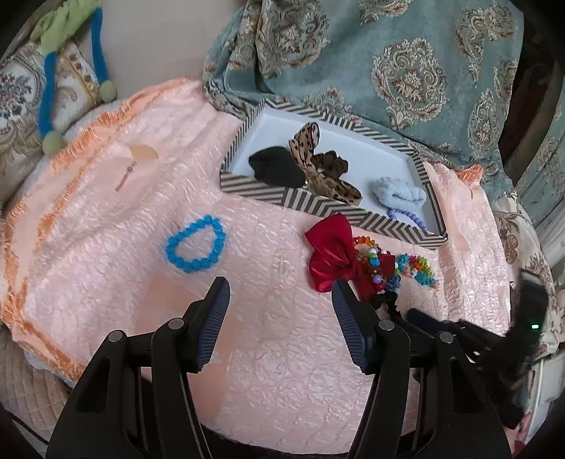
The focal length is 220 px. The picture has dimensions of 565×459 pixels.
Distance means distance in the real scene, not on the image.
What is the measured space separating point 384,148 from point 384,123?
8.6 centimetres

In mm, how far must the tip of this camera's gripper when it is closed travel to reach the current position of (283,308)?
70

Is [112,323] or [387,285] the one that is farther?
[387,285]

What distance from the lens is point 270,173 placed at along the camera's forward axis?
214mm

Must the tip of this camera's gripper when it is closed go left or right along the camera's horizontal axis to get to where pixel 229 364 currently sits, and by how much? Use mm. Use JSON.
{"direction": "left", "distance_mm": 42}

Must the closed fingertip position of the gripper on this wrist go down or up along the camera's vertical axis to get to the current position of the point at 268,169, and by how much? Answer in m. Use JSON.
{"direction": "up", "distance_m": 0.098}

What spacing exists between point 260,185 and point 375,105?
0.36m

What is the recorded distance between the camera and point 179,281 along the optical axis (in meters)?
0.18

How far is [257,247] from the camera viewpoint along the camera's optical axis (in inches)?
8.79

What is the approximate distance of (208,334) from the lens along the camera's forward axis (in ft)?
0.25

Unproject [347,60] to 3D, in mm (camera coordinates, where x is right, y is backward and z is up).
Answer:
(145, -346, 367)

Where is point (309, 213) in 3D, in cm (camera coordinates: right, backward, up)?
(3.5, -26.1, 2.2)

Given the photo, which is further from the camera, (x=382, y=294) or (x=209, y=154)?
(x=209, y=154)

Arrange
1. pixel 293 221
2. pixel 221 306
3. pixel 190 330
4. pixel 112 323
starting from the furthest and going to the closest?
pixel 293 221
pixel 112 323
pixel 221 306
pixel 190 330

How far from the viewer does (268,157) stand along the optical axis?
0.800 ft

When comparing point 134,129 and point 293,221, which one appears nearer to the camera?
point 293,221

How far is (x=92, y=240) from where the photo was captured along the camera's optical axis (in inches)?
6.49

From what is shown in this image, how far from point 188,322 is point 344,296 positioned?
0.07 meters

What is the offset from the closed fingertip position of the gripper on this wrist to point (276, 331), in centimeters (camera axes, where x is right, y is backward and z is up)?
(-0.3, -4.7, -5.2)

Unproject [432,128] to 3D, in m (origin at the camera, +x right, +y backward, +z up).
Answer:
(0.380, -0.398, 0.256)

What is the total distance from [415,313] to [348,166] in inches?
9.56

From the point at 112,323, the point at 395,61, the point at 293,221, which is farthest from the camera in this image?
the point at 395,61

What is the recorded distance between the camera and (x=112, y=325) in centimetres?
14.5

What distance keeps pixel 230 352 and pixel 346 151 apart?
0.35m

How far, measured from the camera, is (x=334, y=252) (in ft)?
0.72

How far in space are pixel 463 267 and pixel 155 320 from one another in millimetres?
421

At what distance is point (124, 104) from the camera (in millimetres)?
344
